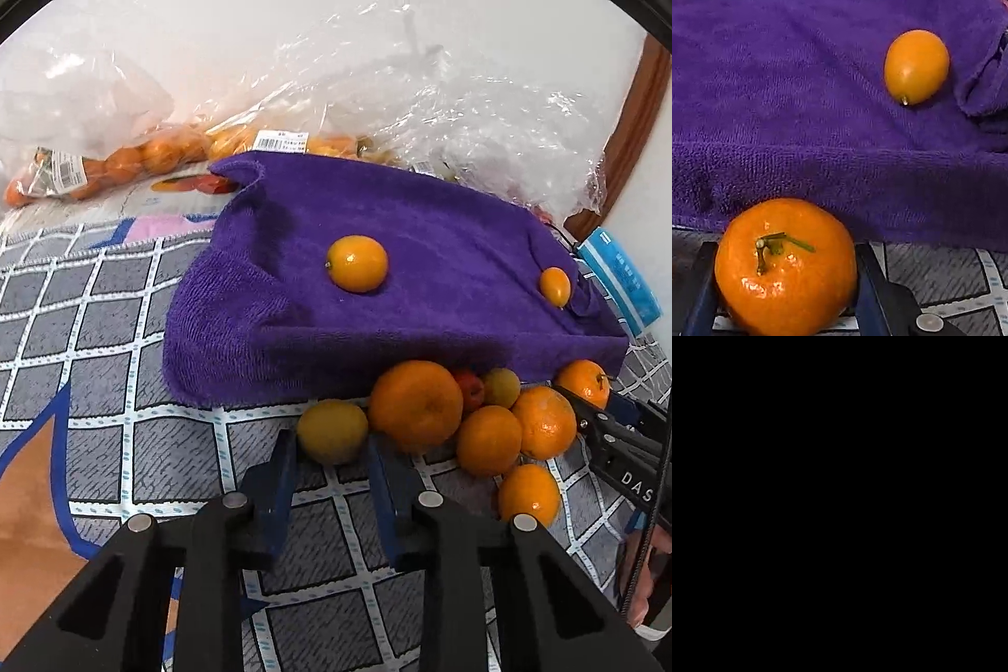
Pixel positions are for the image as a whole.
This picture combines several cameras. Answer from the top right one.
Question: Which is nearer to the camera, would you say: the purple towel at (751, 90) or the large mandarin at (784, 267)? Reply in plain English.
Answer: Of the purple towel at (751, 90) and the large mandarin at (784, 267), nearest the camera position is the large mandarin.

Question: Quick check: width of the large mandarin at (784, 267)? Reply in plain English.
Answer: Side to side, the width of the large mandarin at (784, 267) is about 0.040 m.

